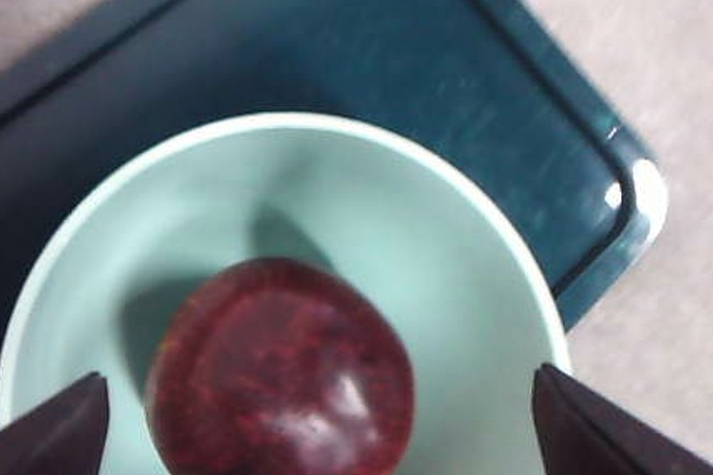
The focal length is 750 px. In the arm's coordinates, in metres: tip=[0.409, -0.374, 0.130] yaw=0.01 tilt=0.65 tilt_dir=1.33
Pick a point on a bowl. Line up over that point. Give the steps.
Bowl: pixel (335, 194)
Spot straight below the gripper: (297, 395)
Offset right in the picture ≈ 0.014 m
Offset up in the picture ≈ 0.052 m
Picture right, in the arm's axes = (cos(yaw), sin(yaw)) = (cos(0.01), sin(0.01)) = (1.000, 0.010)
Picture up, in the arm's axes = (-sin(yaw), cos(yaw)) = (-0.010, 1.000)
Move = offset right · picture right + offset up · picture up = 0.014 · (1.000, 0.010) + 0.052 · (-0.010, 1.000) = (0.013, 0.052) m
New position = tip + move = (0.409, -0.374) + (0.013, 0.052) = (0.422, -0.322) m
Distance to move = √(0.013² + 0.052²) = 0.054 m
Lined up before moving (within 0.02 m)? 0.054 ≥ 0.02, so no
